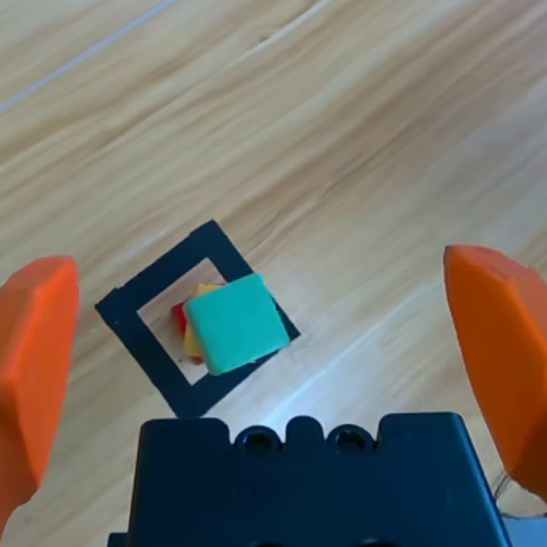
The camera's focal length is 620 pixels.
Q1. Tell me the width of the small teal-green cube located at (237, 325) in the real world. Use metres. Just the number.
A1. 0.041

Q2. Judging from the image, how far is the small teal-green cube located at (237, 325) from the black square located at (188, 399)? Use metres. Just the number.
A2. 0.129

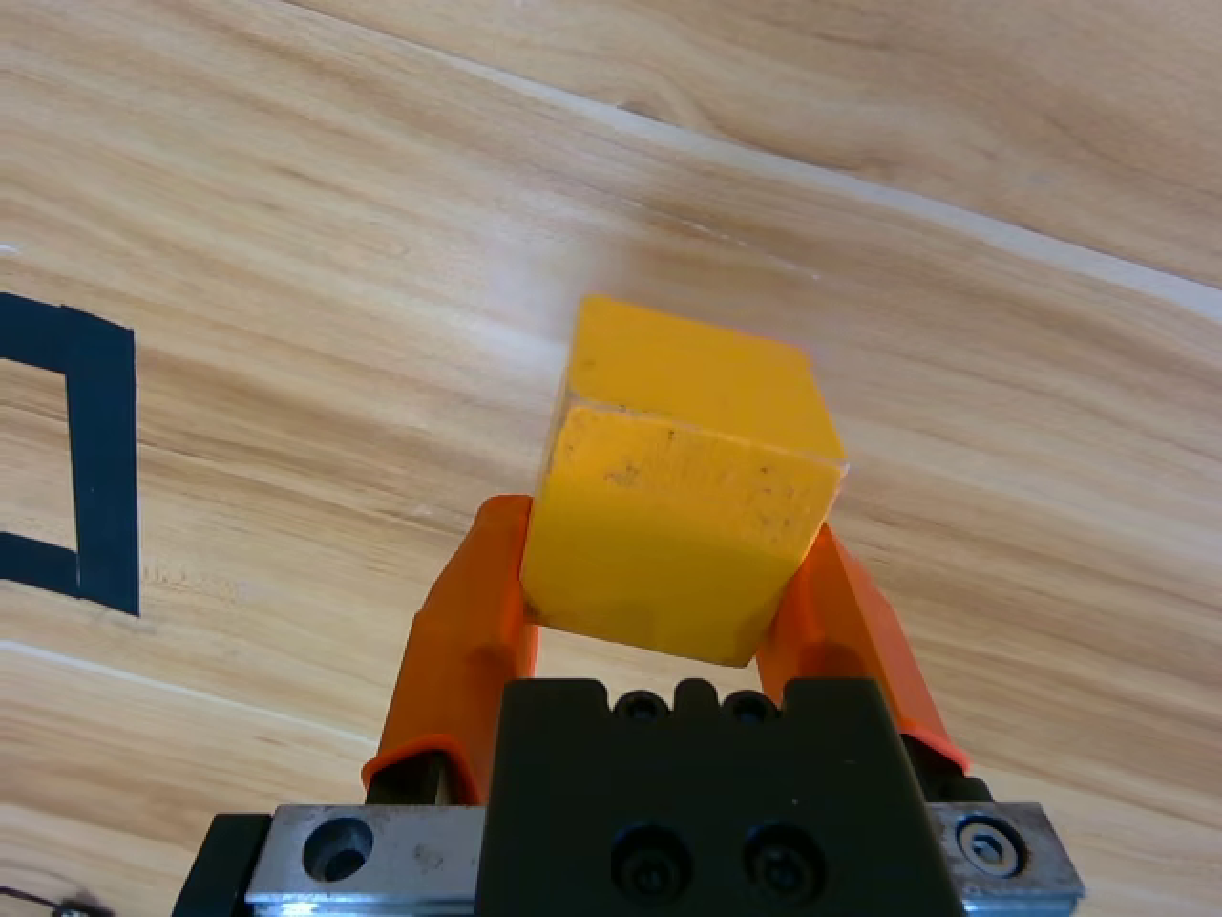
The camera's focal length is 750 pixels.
Q3. Tell me the width of the turned yellow cube located at (694, 472) in the real world. Use metres. Just the number.
A3. 0.041

